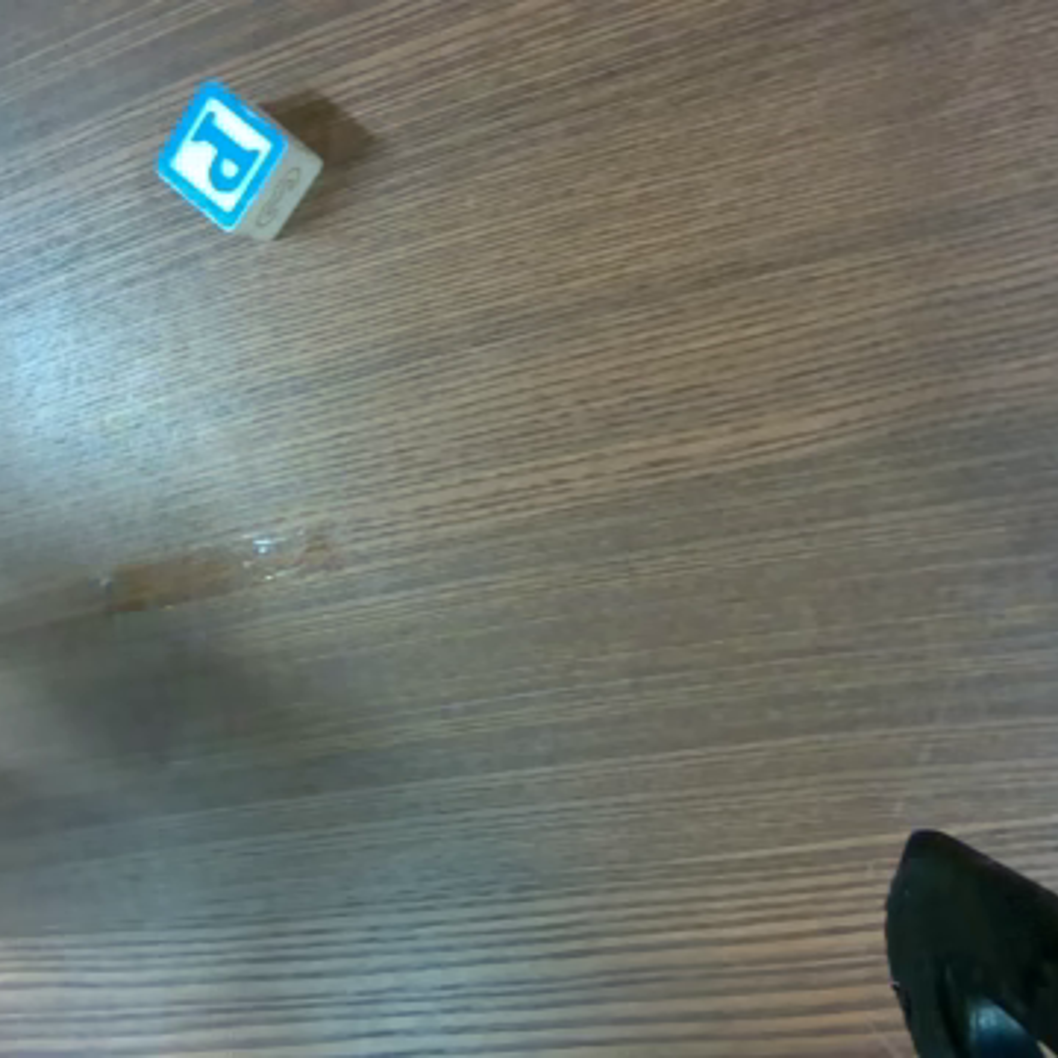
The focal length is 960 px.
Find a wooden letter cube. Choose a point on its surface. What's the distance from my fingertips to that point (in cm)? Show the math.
Where the fingertips would meet: pixel (429, 876), depth ~ 9.5 cm
Wooden letter cube: pixel (236, 163), depth ~ 25.8 cm
Forward = object depth - fingertip depth = 25.8 - 9.5 = 16.3 cm
Right of the fingertips ~ -5.3 cm
Down from the fingertips ~ -13.4 cm
Straight-line distance = sqrt(forward**2 + right**2 + down**2) = sqrt(16.3**2 + (-5.3)**2 + (-13.4)**2) = 21.8 cm
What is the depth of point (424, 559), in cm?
29.9
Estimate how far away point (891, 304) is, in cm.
25.4
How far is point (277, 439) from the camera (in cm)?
30.3
